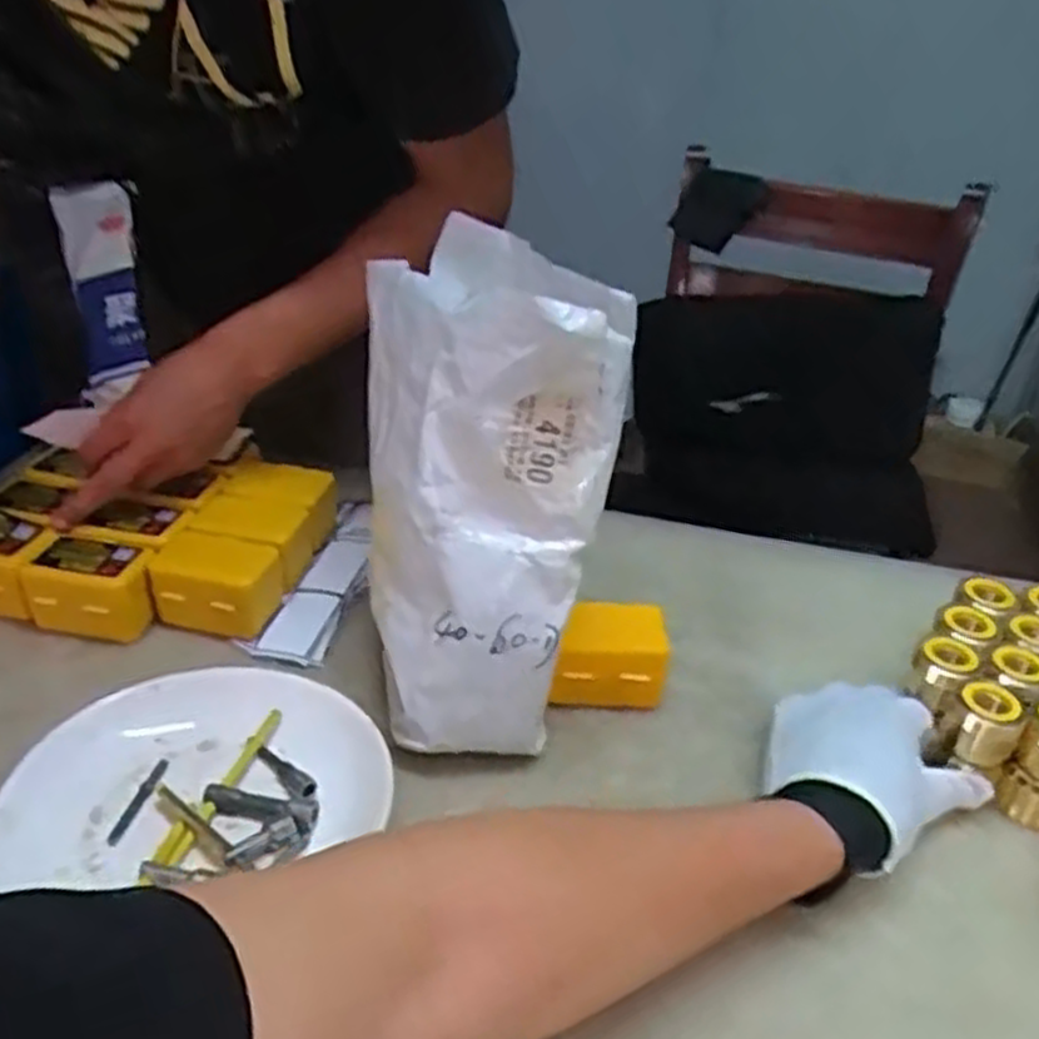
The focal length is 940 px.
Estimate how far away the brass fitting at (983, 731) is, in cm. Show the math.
Opposite edges: (988, 680), (988, 772)
Actual span ≈ 5.5 cm
Span in pixels = 772 - 680 = 92 px
Distance from the camera = focal length * actual span / span in pixels = 940 * 5.5 / 92 = 56.2 cm
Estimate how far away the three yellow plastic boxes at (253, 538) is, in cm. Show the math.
Opposite edges: (299, 467), (182, 629)
Actual span ≈ 15.4 cm
Span in pixels = sqrt((299 - 182)^2 + (629 - 467)^2) = 200 px
Distance from the camera = focal length * actual span / span in pixels = 940 * 15.4 / 200 = 72.4 cm
